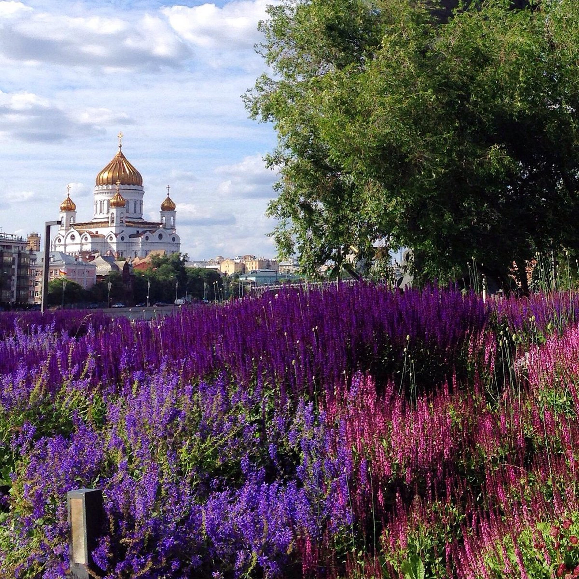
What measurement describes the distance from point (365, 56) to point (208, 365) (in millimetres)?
16354

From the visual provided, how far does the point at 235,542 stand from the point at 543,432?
192 cm

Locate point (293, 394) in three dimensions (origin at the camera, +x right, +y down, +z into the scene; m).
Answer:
(0.03, 0.74, 5.86)

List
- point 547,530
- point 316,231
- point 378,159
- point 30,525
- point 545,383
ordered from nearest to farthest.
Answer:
point 547,530 < point 30,525 < point 545,383 < point 378,159 < point 316,231

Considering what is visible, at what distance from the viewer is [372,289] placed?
27.6 feet

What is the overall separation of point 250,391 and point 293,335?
933 mm

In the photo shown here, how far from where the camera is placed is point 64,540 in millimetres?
3908

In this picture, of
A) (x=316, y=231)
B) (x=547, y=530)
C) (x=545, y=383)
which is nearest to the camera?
(x=547, y=530)

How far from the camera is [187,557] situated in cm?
376

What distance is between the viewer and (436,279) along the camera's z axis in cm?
1570

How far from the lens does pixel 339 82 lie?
1875 cm

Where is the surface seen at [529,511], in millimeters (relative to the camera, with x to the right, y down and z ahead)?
(1080, 1000, 3711)

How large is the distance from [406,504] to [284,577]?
0.81 m

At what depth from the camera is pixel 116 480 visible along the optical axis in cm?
418

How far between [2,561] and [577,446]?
117 inches

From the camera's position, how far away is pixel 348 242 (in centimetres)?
2114

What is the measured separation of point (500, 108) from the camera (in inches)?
720

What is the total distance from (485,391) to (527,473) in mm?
2309

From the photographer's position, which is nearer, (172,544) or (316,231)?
(172,544)

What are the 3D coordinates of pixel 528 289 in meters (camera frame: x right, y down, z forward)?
(4.79, -0.01, 16.55)

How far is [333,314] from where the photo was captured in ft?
23.3

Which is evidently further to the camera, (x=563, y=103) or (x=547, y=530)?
(x=563, y=103)

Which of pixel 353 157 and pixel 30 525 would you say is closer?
pixel 30 525
